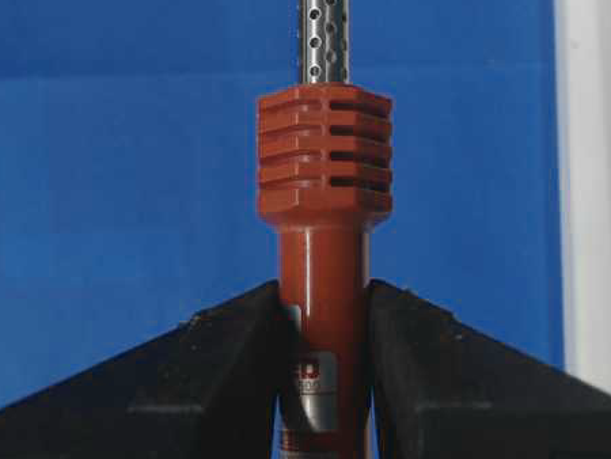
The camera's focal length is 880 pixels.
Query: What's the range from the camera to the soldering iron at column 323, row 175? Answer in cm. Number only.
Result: 14.9
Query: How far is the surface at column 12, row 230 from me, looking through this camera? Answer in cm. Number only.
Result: 29.5
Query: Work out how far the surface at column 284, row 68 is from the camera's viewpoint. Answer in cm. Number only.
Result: 29.5
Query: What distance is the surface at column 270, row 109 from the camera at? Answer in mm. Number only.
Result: 157
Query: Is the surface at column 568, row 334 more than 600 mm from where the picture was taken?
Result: No
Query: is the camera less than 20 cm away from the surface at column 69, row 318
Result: No
